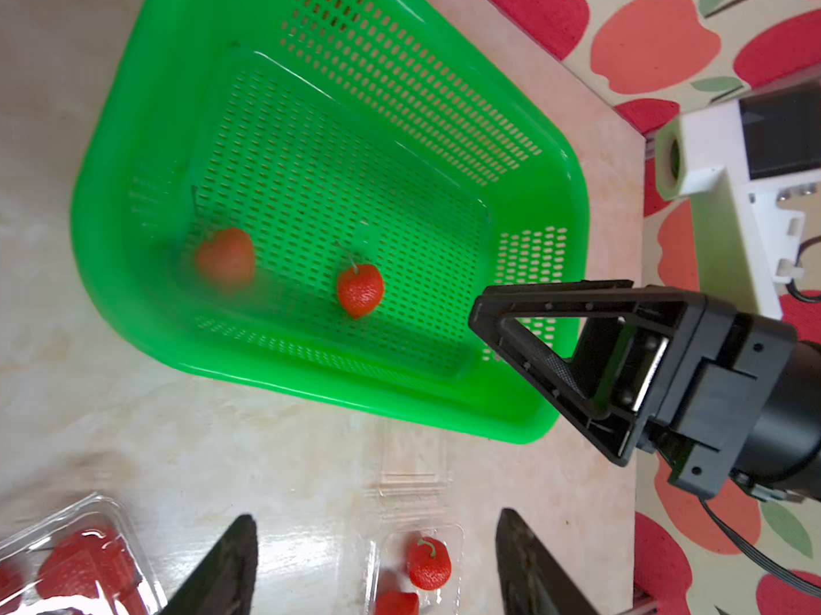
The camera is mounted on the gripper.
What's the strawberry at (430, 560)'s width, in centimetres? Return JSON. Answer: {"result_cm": 3.9}
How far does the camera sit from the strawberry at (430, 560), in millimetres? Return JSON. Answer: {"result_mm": 337}
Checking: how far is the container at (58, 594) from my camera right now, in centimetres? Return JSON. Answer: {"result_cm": 20.3}
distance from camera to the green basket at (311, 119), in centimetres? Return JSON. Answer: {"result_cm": 31.9}
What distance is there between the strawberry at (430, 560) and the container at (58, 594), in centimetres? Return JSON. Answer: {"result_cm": 26.2}
